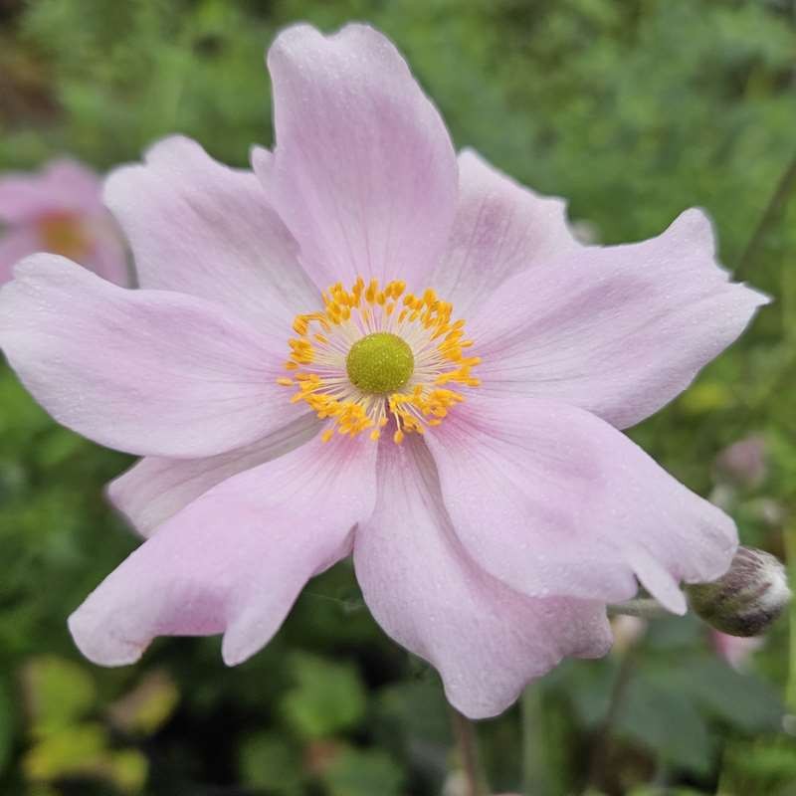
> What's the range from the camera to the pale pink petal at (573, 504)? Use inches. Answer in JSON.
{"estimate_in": 5.2}
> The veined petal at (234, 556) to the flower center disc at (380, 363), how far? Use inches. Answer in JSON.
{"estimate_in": 1.2}
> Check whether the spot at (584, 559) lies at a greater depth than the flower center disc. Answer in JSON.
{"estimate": false}
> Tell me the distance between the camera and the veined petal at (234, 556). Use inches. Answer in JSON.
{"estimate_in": 5.1}
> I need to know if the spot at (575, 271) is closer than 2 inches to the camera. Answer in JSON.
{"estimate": false}
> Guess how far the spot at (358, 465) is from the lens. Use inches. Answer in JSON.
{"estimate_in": 5.6}
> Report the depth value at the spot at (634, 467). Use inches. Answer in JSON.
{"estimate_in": 5.2}
